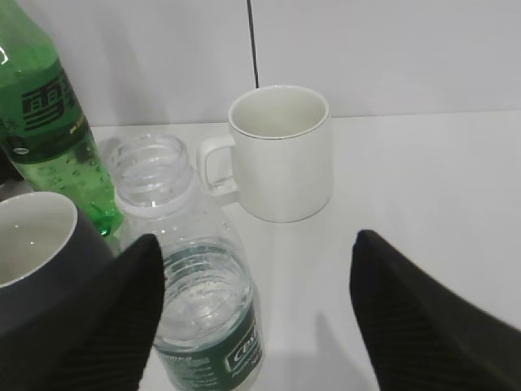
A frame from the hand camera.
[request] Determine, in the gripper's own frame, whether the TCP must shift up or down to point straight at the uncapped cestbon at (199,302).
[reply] down
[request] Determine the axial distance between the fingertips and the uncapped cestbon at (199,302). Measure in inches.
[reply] about 1.4 in
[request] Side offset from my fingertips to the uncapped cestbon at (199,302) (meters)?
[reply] left by 0.025 m
